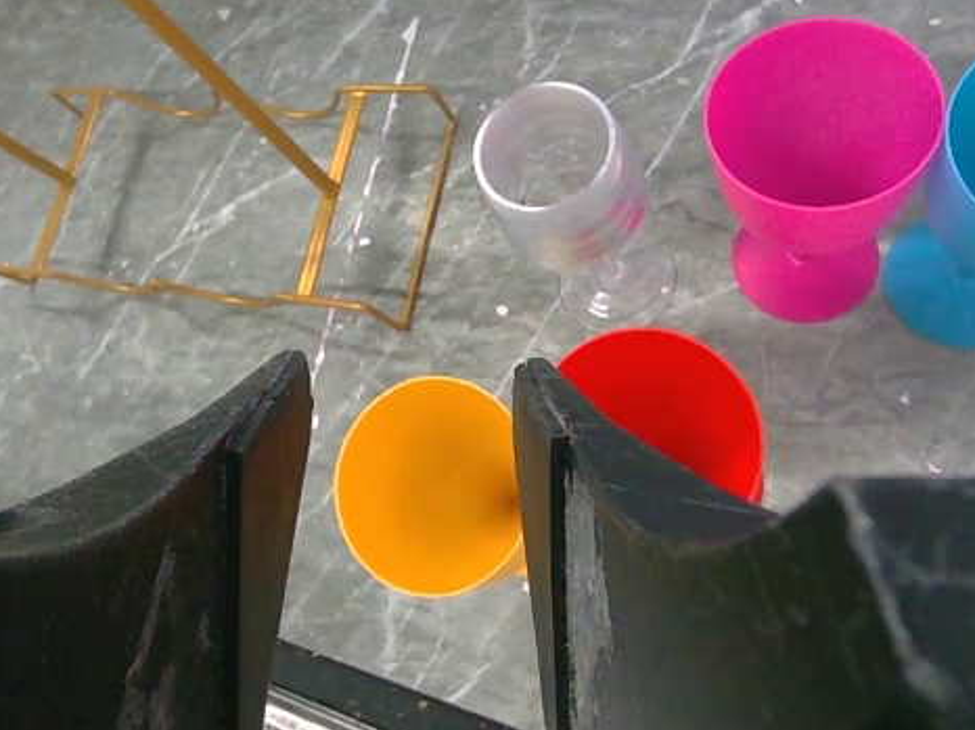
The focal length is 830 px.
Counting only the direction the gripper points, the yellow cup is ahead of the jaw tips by eight centimetres.
